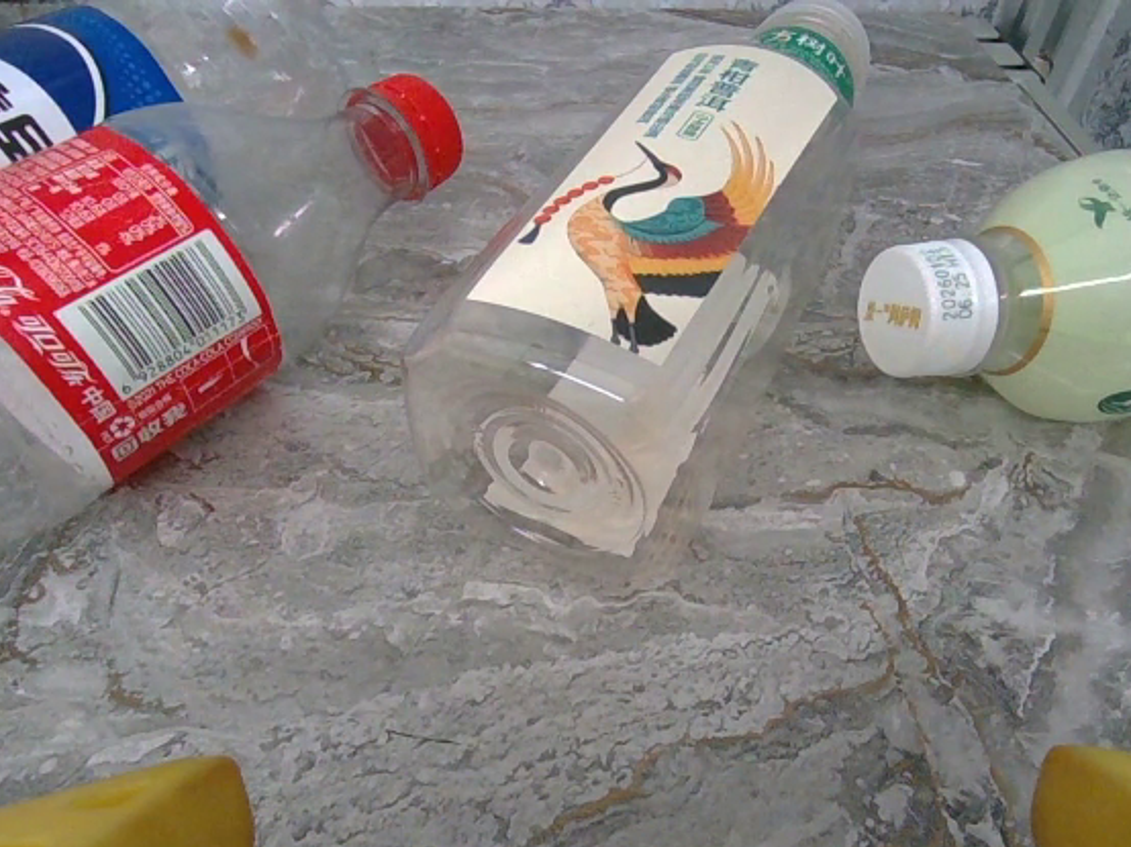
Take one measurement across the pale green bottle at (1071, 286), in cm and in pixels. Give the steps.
Real size ≈ 6.1 cm
Edge pixels: (1071, 162), (1071, 421)
Size in pixels = 421 - 162 = 259 px
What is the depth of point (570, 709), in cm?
15.7
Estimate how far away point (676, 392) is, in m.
0.137
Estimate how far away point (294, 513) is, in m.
0.182
